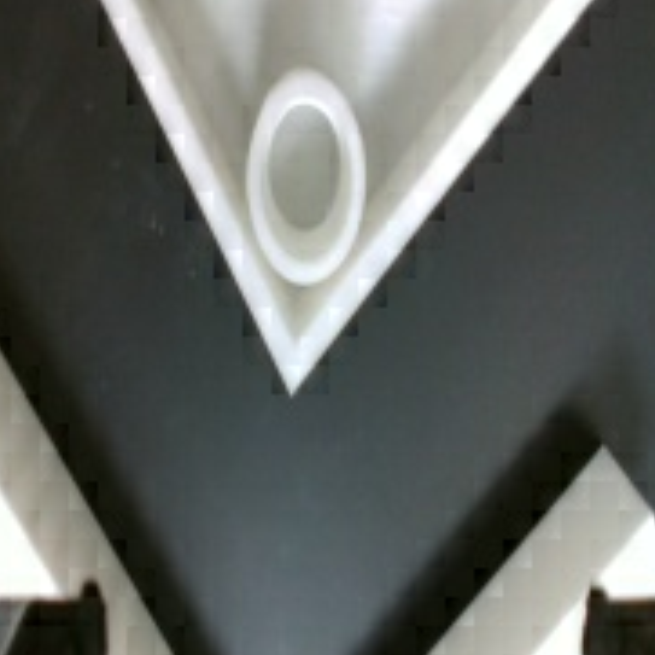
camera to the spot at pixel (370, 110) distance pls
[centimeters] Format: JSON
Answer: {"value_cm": 17.2}
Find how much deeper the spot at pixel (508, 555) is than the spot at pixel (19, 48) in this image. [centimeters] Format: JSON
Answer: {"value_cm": 4.0}
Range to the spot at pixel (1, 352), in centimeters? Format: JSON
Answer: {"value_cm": 18.2}
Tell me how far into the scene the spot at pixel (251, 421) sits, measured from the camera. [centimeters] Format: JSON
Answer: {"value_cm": 19.3}
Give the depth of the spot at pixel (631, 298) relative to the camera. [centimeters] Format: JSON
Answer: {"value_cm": 19.4}
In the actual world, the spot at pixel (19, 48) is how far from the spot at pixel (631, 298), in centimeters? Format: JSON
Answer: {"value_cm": 19.8}
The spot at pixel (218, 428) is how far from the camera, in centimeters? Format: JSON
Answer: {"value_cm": 19.2}
